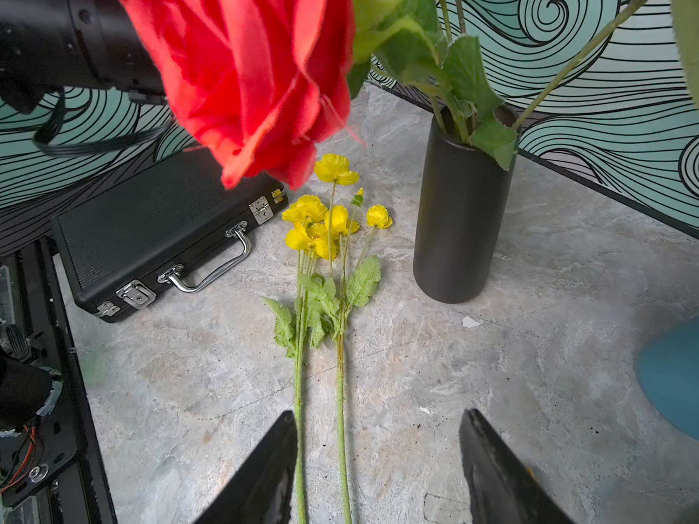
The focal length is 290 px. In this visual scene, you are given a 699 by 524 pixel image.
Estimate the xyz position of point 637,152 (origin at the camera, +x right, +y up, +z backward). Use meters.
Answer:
(0.437, 0.155, -0.407)

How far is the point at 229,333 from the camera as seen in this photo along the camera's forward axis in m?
0.404

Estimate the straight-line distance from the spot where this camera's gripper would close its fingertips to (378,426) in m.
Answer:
0.249

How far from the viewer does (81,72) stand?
177 mm

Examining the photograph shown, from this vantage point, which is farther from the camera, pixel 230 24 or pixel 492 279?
pixel 492 279

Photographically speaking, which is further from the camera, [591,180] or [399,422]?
[591,180]

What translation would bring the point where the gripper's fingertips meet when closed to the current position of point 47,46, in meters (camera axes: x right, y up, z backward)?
(-0.165, 0.154, -0.071)

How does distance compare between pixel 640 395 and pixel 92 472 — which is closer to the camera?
pixel 640 395

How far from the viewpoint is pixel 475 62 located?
0.168 m

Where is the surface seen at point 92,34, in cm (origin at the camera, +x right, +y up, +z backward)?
(-13.4, 11.2, -16.6)

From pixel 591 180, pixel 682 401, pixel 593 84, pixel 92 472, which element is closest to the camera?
pixel 682 401

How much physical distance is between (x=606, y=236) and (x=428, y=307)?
283mm

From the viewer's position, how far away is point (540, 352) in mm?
328

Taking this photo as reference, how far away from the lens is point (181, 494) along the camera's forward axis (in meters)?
0.311

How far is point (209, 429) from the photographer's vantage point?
34.1 cm

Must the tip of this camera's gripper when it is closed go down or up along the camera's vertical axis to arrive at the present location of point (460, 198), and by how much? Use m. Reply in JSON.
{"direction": "up", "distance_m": 0.103}

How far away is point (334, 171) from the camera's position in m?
0.440

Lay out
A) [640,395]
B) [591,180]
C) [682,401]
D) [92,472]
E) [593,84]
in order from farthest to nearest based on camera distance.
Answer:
[591,180]
[593,84]
[92,472]
[640,395]
[682,401]

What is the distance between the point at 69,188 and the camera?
0.549m

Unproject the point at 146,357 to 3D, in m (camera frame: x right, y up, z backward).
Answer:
(-0.259, -0.114, -0.402)

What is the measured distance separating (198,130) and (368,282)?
12.29 inches

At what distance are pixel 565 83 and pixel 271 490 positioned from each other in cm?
59.9

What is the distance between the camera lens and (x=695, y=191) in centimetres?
37.6

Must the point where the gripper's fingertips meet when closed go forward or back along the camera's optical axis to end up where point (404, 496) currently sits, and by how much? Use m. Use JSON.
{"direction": "forward", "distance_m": 0.183}

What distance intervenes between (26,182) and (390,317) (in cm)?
61.0

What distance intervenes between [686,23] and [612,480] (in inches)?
13.33

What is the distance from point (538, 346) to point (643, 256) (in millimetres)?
210
